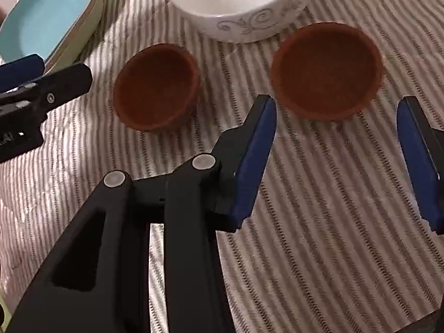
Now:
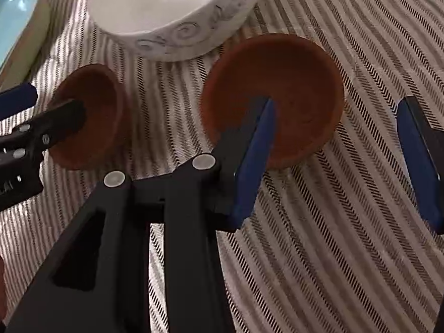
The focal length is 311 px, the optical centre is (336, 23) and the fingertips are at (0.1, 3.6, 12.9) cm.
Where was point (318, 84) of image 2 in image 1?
[361, 59]
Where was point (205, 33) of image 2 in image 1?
[276, 19]
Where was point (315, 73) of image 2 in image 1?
[360, 51]
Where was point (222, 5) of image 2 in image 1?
out of view
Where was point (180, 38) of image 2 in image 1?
[257, 22]
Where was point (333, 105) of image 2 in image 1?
[373, 76]
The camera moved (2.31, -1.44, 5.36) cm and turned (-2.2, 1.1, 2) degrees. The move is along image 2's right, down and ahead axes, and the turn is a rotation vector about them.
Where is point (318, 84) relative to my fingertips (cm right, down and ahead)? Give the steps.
Match in image 1: (361, 59)
Lens distortion: small
With the camera's turn undone = (361, 59) rotated by (2.2, -1.1, -2) degrees = (356, 46)
Parallax in x = 356 − 318 = 38 px
Pixels from centre = 356 − 336 = 20 px
Depth = (focal length × move right − pixels from centre × move ahead) / parallax = (311 × 2.31 − 20 × 5.36) / 38 = (718.41 − 107.2) / 38 = 611.21 / 38 = 16.1 cm
Right of the camera = (x − centre x) × depth / focal length = (318 − 336) × 16.1 / 311 = -0.9 cm
Down from the camera = (y − centre y) × depth / focal length = (84 − 23) × 16.1 / 311 = 3.2 cm
From the fingertips = (right, down, depth) − fingertips = (-0.9, 3.2, 16.1) − (0.1, 3.6, 12.9) = (-1.0, -0.4, 3.2) cm
Between the fingers? no
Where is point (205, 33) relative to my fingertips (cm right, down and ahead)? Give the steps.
Match in image 1: (276, 19)
Lens distortion: too large to triangulate
Depth ≈ 15.0 cm
Right of the camera ≈ -6.8 cm
Down from the camera ≈ 0.5 cm
From the fingertips = (right, down, depth) − fingertips = (-6.8, 0.5, 15.0) − (0.1, 3.6, 12.9) = (-6.9, -3.1, 2.1) cm
Between the fingers? no
